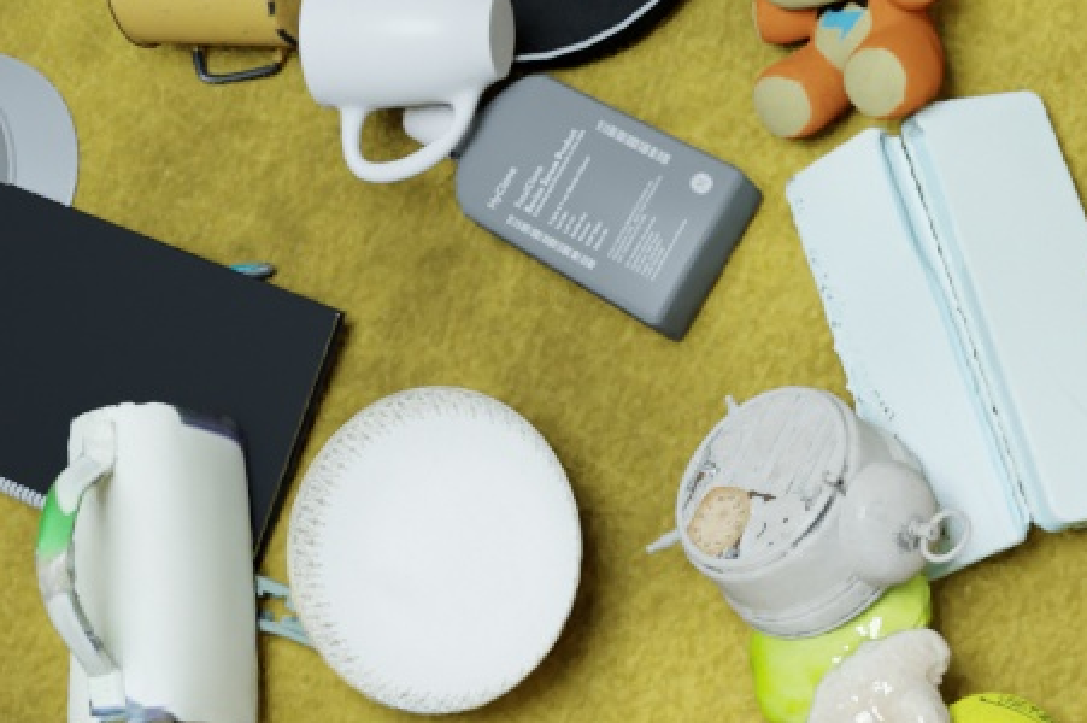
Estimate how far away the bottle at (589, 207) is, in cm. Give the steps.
Edge pixels: (474, 126), (725, 268)
Real span ≈ 14.0 cm
Span in pixels = √((725 - 474)² + (268 - 126)²) = 288 px
Focal length ≈ 2210 px
Depth = focal length · real span / span in pixels = 2210 · 14.0 / 288 = 107.4 cm
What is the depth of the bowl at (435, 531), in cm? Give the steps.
Edge pixels: (432, 387), (432, 716)
Real span ≈ 15.3 cm
Span in pixels = 716 - 387 = 329 px
Depth = focal length · real span / span in pixels = 2210 · 15.3 / 329 = 102.8 cm
